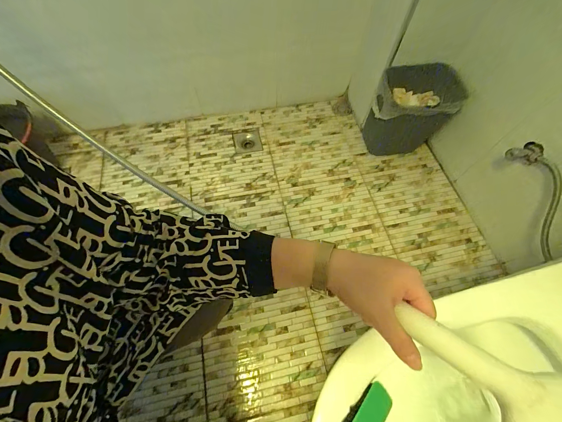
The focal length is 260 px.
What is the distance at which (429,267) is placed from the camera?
782 mm

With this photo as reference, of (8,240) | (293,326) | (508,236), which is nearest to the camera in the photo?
(8,240)

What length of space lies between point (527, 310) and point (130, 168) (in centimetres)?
67.9

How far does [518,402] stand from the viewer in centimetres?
16.6

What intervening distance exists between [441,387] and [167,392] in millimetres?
606

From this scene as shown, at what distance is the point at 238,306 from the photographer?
0.722 m

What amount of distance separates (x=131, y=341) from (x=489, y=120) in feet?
4.029

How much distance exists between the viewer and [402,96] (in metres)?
0.857

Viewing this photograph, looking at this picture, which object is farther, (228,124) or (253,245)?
(228,124)

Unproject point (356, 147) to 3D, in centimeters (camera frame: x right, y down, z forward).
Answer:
(28.4, -24.0, 97.7)

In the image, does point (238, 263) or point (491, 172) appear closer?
point (238, 263)

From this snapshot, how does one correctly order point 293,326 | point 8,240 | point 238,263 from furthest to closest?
point 293,326 > point 238,263 > point 8,240

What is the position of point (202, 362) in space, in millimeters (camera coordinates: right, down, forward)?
(-201, 386, 660)

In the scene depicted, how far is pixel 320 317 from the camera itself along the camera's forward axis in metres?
0.711

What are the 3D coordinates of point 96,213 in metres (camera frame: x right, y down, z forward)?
(-0.174, 0.002, 0.243)

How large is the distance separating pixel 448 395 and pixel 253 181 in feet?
2.447

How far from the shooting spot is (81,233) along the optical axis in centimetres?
23.0

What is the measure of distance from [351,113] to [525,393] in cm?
101.3

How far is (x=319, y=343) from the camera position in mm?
678

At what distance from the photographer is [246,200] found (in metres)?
0.877

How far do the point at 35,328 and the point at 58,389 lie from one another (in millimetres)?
53

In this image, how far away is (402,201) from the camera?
88.2 cm

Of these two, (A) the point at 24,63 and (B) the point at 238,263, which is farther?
(A) the point at 24,63
